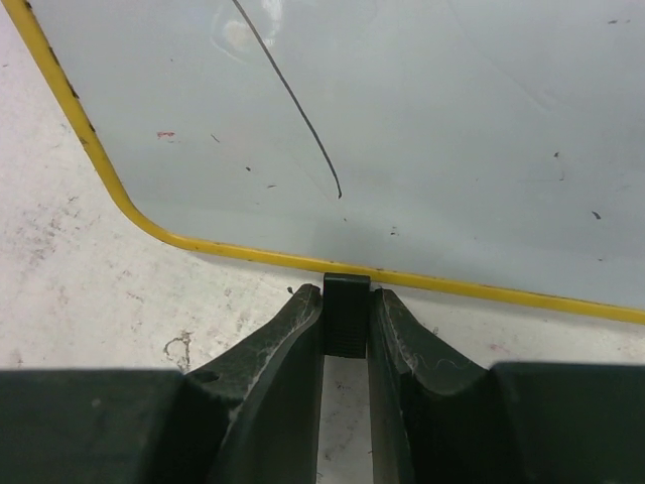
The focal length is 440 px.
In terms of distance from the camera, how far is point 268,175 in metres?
0.114

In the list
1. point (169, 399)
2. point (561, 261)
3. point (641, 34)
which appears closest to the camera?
point (169, 399)

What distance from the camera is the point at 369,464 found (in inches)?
5.81

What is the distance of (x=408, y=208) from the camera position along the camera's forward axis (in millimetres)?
109

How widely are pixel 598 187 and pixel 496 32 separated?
0.138ft

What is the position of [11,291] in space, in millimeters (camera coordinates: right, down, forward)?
(-123, 20, 181)

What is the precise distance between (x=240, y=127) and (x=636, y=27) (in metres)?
0.081

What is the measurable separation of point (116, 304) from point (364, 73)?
0.442ft

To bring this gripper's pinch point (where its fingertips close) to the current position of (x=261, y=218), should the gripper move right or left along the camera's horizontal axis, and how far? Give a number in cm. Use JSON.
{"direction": "left", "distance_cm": 2.5}

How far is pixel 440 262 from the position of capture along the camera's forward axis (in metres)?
0.121

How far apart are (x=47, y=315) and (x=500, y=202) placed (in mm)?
171

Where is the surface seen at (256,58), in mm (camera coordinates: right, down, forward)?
(-13, -37, 90)

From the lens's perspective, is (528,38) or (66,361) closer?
(528,38)

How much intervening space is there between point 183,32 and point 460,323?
0.118 meters

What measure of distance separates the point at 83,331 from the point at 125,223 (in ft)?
0.145

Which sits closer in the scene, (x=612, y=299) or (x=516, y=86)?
(x=516, y=86)

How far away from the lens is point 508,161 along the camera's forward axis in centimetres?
9.2

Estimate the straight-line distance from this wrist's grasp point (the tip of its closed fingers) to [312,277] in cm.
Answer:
1.6

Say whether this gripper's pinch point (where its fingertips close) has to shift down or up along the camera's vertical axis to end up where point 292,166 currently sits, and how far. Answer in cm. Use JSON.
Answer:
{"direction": "up", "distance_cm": 3.7}

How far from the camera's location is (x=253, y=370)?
77 millimetres

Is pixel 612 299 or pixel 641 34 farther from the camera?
pixel 612 299

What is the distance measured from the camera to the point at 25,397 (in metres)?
0.032

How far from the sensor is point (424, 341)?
0.296ft

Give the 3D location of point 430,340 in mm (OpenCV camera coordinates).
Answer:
(23, 21, 91)

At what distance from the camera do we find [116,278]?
0.173 m

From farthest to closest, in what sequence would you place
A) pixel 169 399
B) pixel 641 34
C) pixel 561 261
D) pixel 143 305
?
pixel 143 305 → pixel 561 261 → pixel 641 34 → pixel 169 399

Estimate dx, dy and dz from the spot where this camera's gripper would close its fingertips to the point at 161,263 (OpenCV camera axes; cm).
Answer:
(-6.9, -1.0, 2.2)
